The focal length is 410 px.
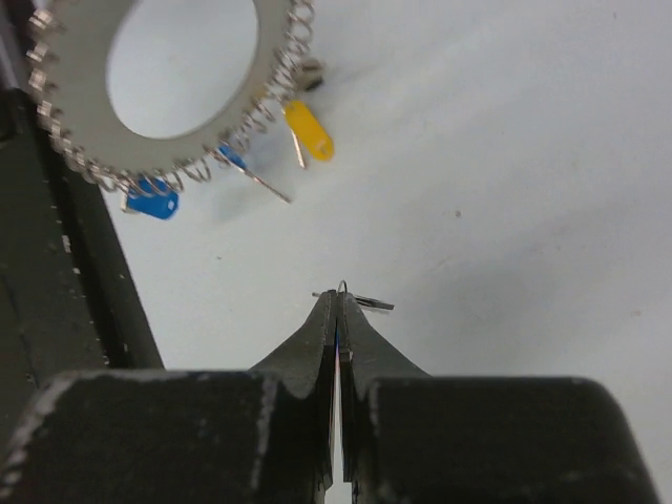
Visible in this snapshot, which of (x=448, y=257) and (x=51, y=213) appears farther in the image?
(x=51, y=213)

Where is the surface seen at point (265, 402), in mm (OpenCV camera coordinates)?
(-6, 12, 34)

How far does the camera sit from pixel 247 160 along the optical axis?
0.319 meters

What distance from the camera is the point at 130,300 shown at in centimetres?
32.7

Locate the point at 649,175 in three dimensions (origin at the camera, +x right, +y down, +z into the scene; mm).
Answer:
(212, -54, 279)

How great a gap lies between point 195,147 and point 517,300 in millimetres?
229

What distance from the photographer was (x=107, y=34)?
16.9 cm

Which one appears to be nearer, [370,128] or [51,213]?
[370,128]

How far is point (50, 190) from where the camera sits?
1.113 feet

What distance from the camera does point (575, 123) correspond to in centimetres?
28.9

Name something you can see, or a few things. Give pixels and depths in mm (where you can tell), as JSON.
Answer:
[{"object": "blue key", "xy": [153, 200]}, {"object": "keyring", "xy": [95, 142]}, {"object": "small key", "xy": [368, 303]}, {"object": "yellow key", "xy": [309, 131], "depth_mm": 298}]

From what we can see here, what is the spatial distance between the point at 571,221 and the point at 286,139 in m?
0.215

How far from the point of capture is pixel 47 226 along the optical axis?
0.335 meters

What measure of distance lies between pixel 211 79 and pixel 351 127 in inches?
4.84

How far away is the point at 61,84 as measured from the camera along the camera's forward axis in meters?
0.168

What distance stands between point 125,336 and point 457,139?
299mm

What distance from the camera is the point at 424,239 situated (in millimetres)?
295
